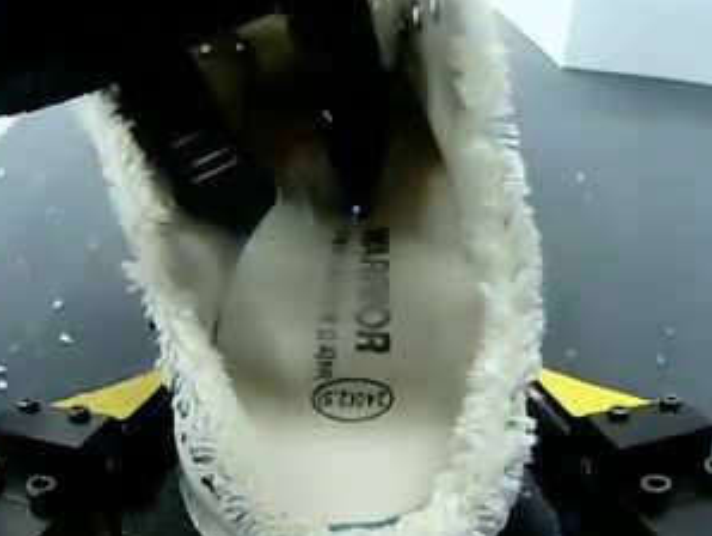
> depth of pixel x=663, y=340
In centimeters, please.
About 14.2cm from the camera.
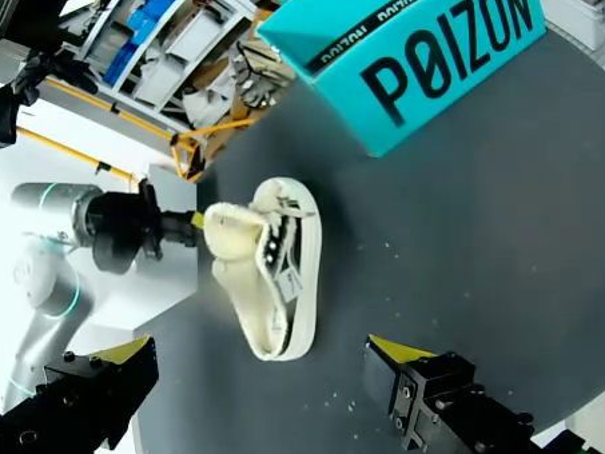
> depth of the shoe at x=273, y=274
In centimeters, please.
About 32.2cm from the camera.
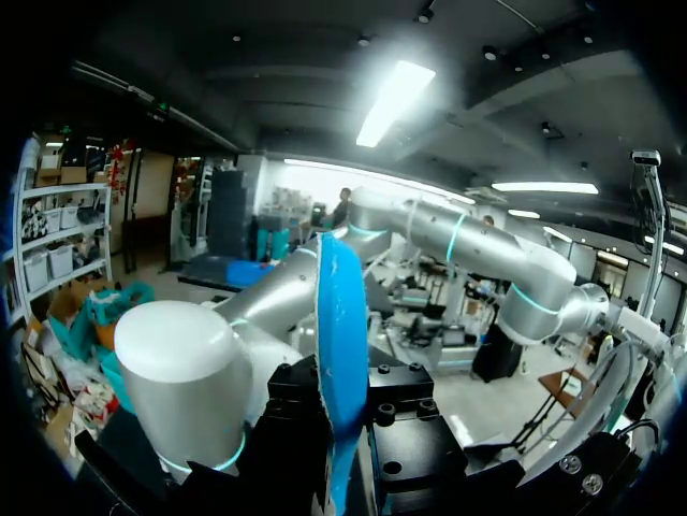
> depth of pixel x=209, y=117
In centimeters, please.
About 271.6cm from the camera.
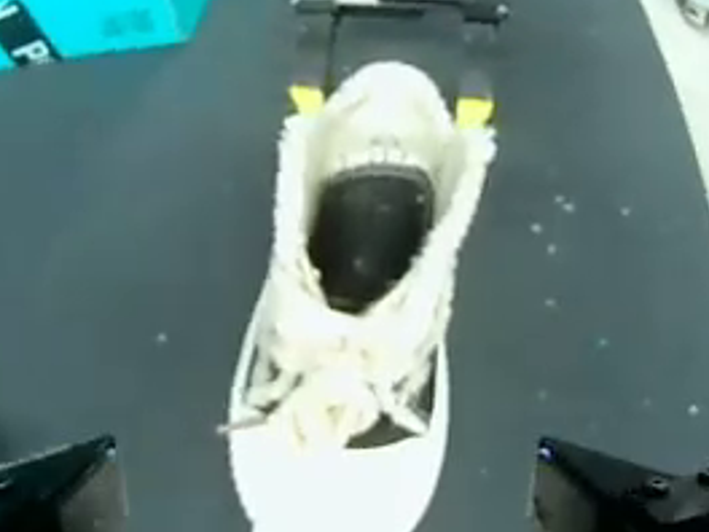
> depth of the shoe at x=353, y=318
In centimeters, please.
About 20.6cm from the camera.
